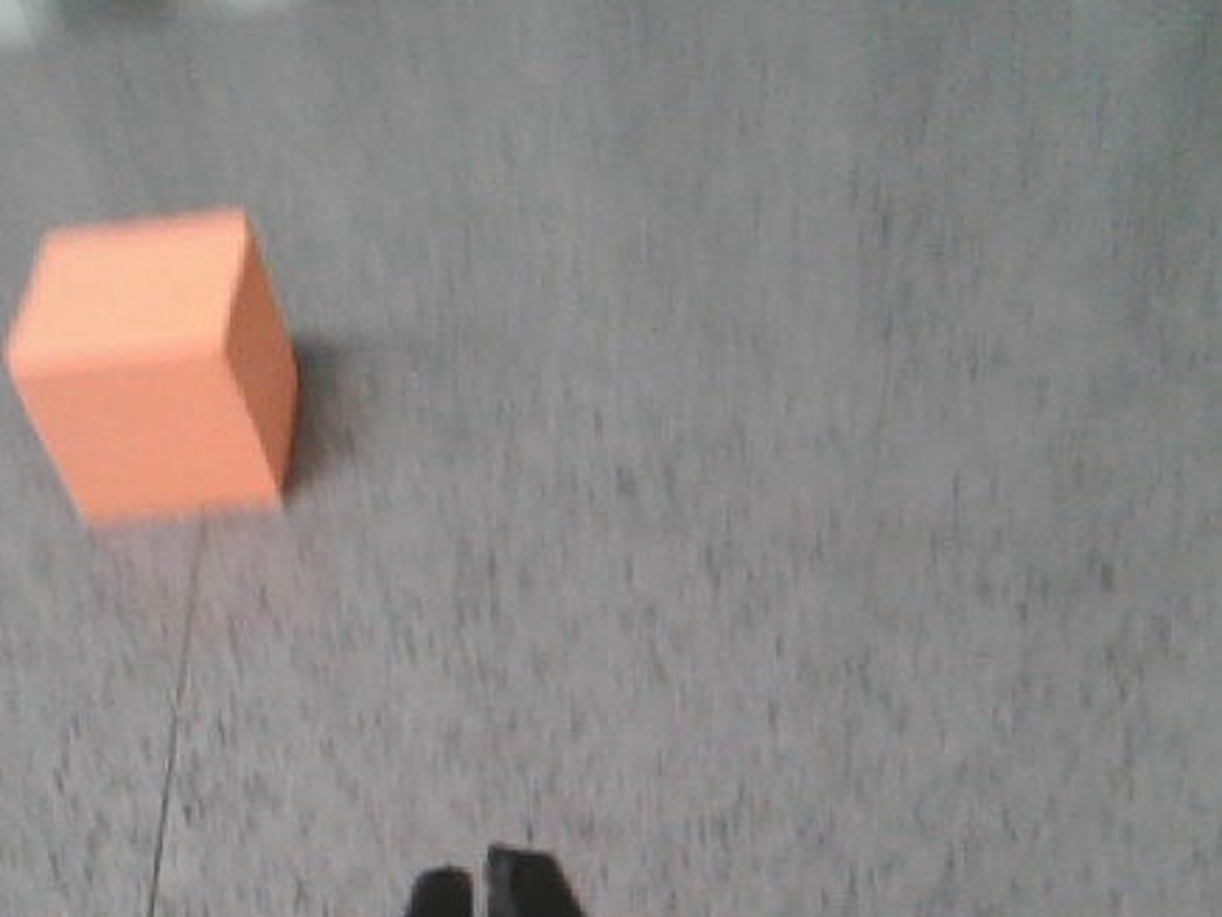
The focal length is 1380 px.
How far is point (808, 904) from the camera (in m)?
0.30
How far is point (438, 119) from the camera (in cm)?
53.6
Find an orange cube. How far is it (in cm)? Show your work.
Location: (152, 368)
Endpoints: (135, 222), (168, 512)
Size in the image = sqrt((168 - 135)**2 + (512 - 222)**2) = 292 px
Physical size ~ 8.4 cm
Depth = focal length * physical size / size in the image = 1380 * 8.4 / 292 = 39.7 cm
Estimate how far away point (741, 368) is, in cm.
41.5
